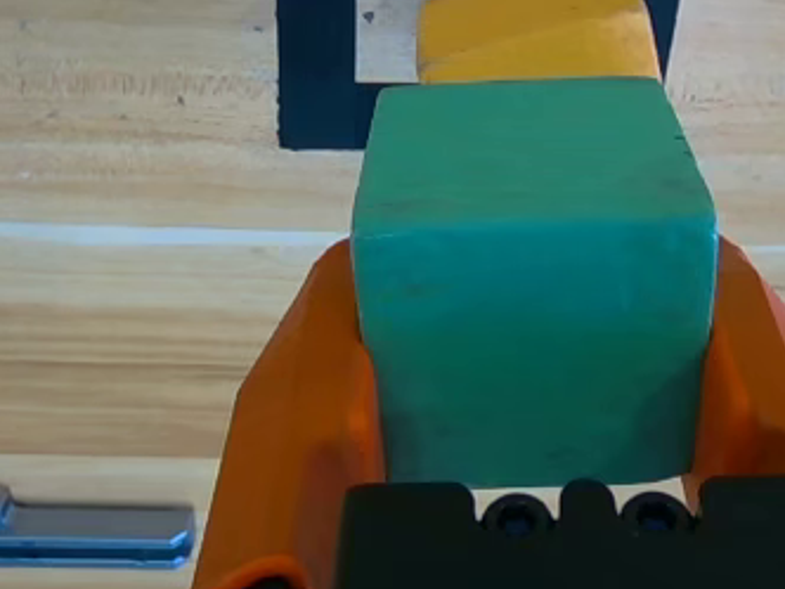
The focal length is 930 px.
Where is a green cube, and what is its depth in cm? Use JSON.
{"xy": [540, 237], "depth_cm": 10.2}
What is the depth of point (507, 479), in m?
0.12
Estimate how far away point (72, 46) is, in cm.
23.6
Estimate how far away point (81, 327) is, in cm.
28.3
